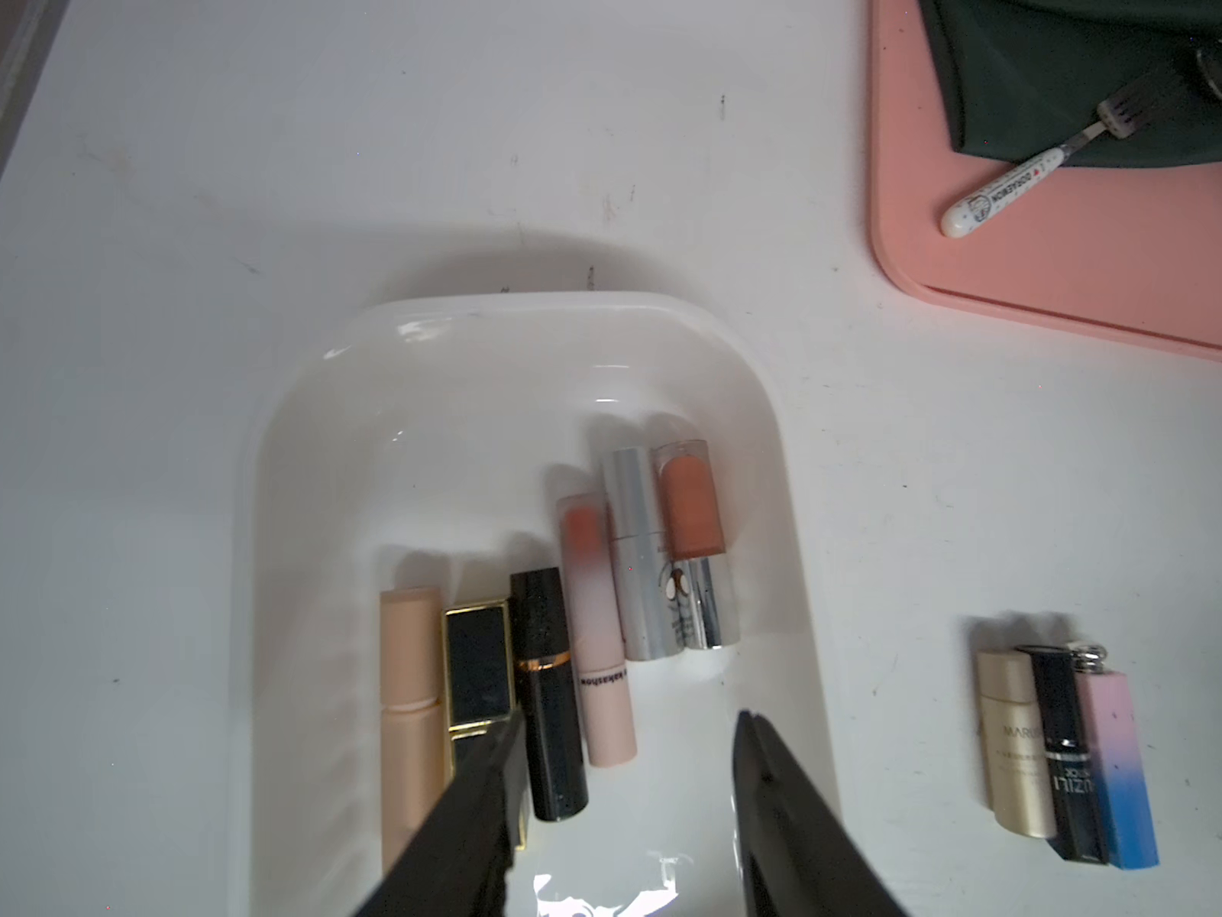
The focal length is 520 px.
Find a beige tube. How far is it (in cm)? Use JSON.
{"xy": [412, 670], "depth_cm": 17.6}
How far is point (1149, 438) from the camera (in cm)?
26.6
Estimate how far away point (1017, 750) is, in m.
0.21
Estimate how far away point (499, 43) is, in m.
0.25
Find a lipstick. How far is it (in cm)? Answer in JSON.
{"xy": [539, 613], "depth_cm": 18.6}
